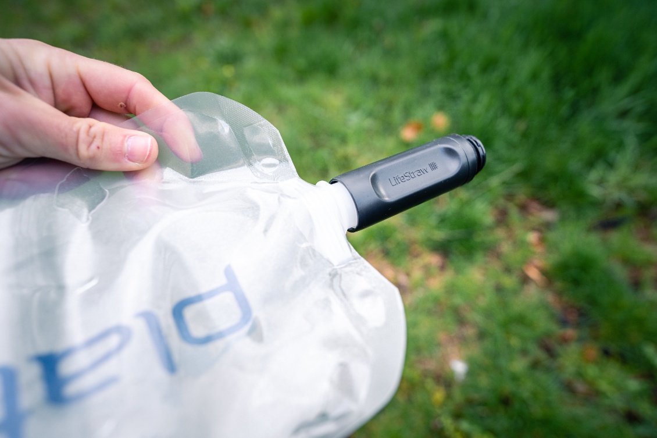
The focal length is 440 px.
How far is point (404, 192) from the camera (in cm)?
29.3
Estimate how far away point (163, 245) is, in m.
0.253
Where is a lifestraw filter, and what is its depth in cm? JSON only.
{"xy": [412, 177], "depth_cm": 29.8}
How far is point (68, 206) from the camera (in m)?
0.268
